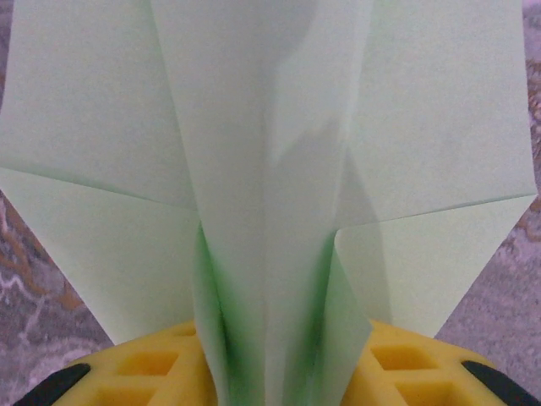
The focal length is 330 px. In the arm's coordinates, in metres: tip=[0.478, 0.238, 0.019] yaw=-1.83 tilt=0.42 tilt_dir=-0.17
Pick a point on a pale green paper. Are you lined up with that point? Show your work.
Pale green paper: at (270, 127)
Where the gripper would land: (275, 328)
Gap right in the picture ≈ 0.000 m
Gap up in the picture ≈ 0.053 m
Picture right, in the arm's axes = (cos(yaw), sin(yaw)) = (cos(-1.83), sin(-1.83)) = (-0.256, -0.967)
Picture up, in the arm's axes = (-sin(yaw), cos(yaw)) = (0.967, -0.256)
Move = gap right × picture right + gap up × picture up = 0.000 × (-0.256, -0.967) + 0.053 × (0.967, -0.256) = (0.051, -0.014) m
Goal = tip + move = (0.478, 0.238) + (0.051, -0.014) = (0.529, 0.224) m
Distance to move = √(0.051² + (-0.014)²) = 0.053 m
Lined up (within 0.02 m)? 0.053 ≥ 0.02, so no
